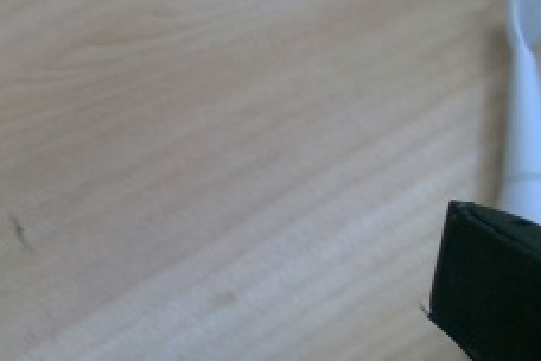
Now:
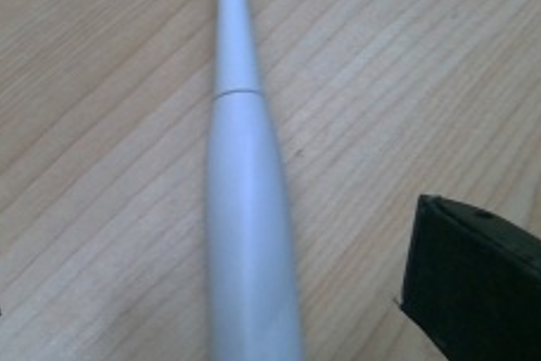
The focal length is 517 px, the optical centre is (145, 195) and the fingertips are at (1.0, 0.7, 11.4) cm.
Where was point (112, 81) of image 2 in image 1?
[385, 142]
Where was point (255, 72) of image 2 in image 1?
out of view
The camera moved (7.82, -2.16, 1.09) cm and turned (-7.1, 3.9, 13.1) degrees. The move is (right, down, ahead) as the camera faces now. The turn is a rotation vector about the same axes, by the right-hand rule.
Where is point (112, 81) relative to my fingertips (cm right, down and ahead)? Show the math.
In image 1: (385, 142)
Lens distortion: small
Without the rotation = (385, 142) rotated by (7.1, -3.9, -13.1) degrees = (324, 29)
Shift in x = 324 - 112 = 212 px
Pixels from centre = 324 - 145 = 179 px
Depth = (focal length · move right - pixels from centre · move ahead) / shift = (517 · 7.82 - 179 · 1.09) / 212 = (4042.94 - 195.11) / 212 = 3847.83 / 212 = 18.2 cm
Right of the camera = (x - centre x) · depth / focal length = (112 - 145) · 18.2 / 517 = -1.2 cm
Down from the camera = (y - centre y) · depth / focal length = (81 - 195) · 18.2 / 517 = -4.0 cm
From the fingertips = (right, down, depth) - fingertips = (-1.2, -4.0, 18.2) - (1.0, 0.7, 11.4) = (-2.2, -4.7, 6.8) cm
Between the fingers? no
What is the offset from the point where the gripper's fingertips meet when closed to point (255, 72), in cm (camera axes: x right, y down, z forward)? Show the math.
In image 1: out of view, so can't triangulate
Estimated depth ≈ 15.6 cm
Right of the camera = (x - centre x) · depth / focal length = (255 - 145) · 15.6 / 517 = 3.3 cm
Down from the camera = (y - centre y) · depth / focal length = (72 - 195) · 15.6 / 517 = -3.7 cm
From the fingertips = (right, down, depth) - fingertips = (3.3, -3.7, 15.6) - (1.0, 0.7, 11.4) = (2.3, -4.4, 4.2) cm
Between the fingers? no
